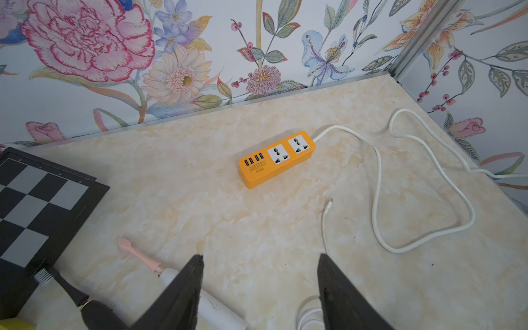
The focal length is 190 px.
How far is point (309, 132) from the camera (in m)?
0.43
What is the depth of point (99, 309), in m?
0.23
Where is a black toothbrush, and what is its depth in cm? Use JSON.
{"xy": [99, 318], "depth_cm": 22.8}
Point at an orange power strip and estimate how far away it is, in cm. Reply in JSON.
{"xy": [264, 164], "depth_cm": 34.5}
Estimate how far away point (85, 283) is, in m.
0.26
